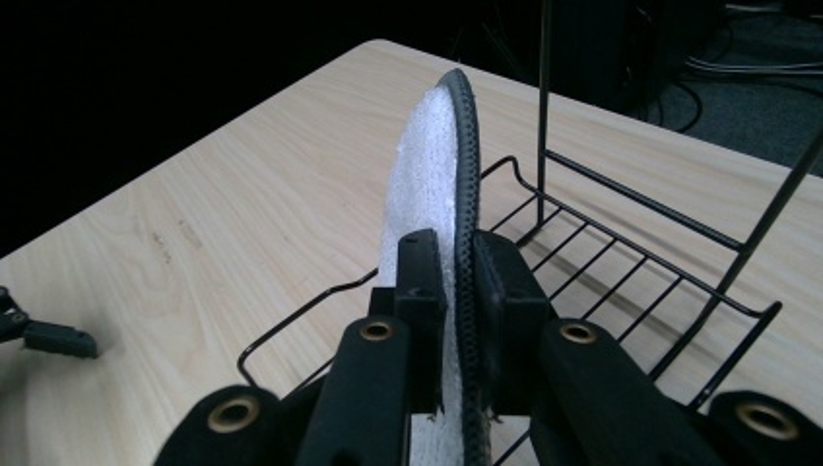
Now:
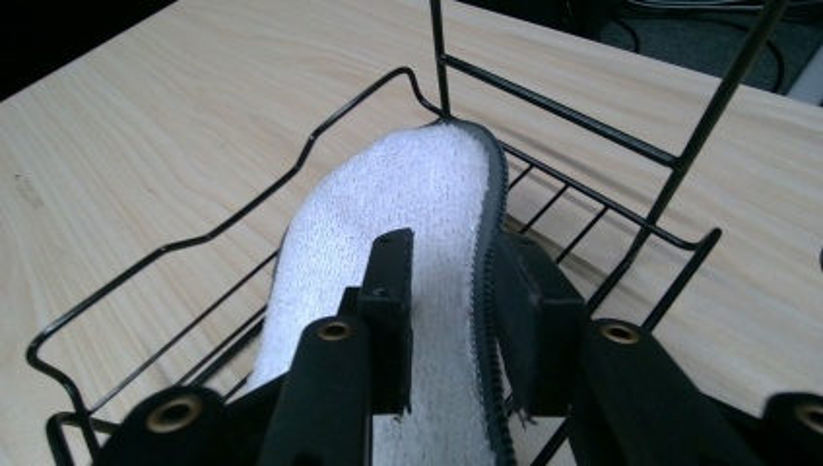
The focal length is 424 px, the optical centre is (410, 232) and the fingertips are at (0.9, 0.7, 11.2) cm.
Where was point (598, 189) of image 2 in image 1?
[673, 261]
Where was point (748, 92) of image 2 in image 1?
[813, 180]
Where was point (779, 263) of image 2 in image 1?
out of view
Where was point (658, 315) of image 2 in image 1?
[726, 370]
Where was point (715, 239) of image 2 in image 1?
[777, 309]
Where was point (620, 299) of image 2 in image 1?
[692, 355]
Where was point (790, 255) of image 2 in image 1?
out of view
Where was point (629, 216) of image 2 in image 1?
[701, 286]
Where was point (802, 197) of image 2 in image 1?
out of view
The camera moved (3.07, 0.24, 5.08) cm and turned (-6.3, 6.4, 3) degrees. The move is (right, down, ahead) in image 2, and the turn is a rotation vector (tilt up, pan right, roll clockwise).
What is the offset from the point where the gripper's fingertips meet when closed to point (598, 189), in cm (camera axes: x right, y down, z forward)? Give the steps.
Same point in image 1: (673, 261)
Lens distortion: small, but the point shifts too little to triangulate reliably
Estimated depth ≈ 20.6 cm
Right of the camera = (x - centre x) × depth / focal length = (598 - 410) × 20.6 / 424 = 9.1 cm
Down from the camera = (y - centre y) × depth / focal length = (189 - 232) × 20.6 / 424 = -2.1 cm
From the fingertips = (right, down, depth) - fingertips = (9.1, -2.1, 20.6) - (0.9, 0.7, 11.2) = (8.2, -2.8, 9.4) cm
Would closing now pinch that exact spot? no
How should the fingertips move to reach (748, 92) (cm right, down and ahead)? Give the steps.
Same point in image 1: (813, 180)
Lens distortion: small, but the point shifts too little to triangulate reliably
Estimated depth ≈ 22.2 cm
Right of the camera ≈ 17.9 cm
Down from the camera ≈ -7.5 cm
From the fingertips = (right, down, depth) - fingertips = (17.9, -7.5, 22.2) - (0.9, 0.7, 11.2) = (17.0, -8.2, 11.0) cm
Would closing now pinch that exact spot? no
